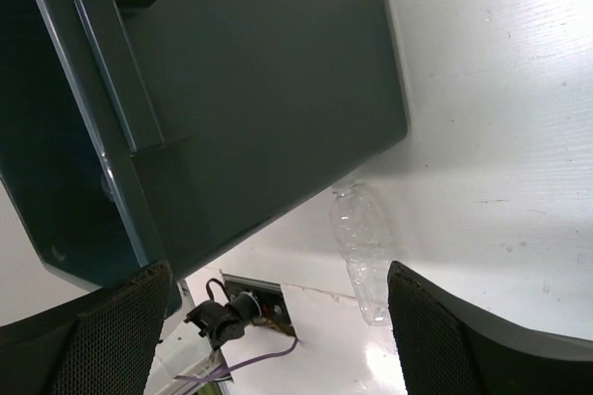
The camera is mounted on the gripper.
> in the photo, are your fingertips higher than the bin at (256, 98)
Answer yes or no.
No.
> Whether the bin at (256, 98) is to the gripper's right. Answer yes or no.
No.
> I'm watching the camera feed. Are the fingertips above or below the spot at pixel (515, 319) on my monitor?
In the photo, the fingertips are above the spot at pixel (515, 319).
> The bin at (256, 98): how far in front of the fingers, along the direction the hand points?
The fingertips would draw level with the bin at (256, 98) after a forward move of 159 mm.
